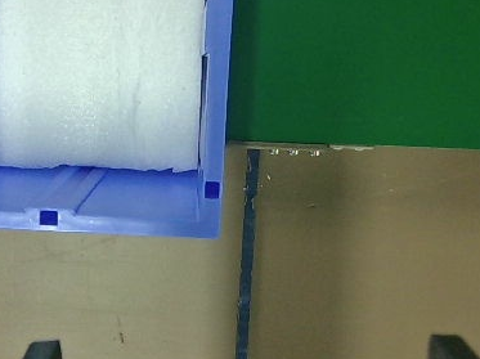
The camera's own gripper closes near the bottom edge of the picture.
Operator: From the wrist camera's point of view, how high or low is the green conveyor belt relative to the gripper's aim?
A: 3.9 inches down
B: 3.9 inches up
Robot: B
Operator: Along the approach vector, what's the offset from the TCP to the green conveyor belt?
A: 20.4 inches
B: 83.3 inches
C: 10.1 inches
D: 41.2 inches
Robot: C
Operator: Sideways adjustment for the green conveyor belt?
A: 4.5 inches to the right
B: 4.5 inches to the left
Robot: A
